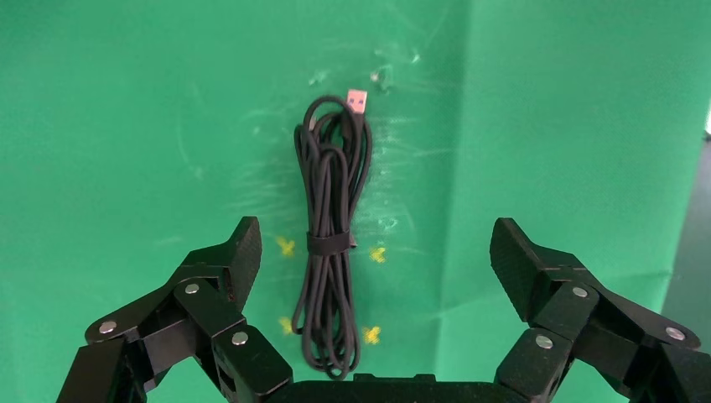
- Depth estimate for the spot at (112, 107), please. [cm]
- 24.1 cm
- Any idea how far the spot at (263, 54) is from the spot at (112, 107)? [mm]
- 109 mm
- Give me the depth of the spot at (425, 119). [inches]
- 9.1 in
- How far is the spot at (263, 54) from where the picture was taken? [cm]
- 22.8 cm
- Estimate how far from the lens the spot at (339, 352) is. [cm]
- 26.5 cm
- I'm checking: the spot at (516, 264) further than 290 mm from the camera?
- no
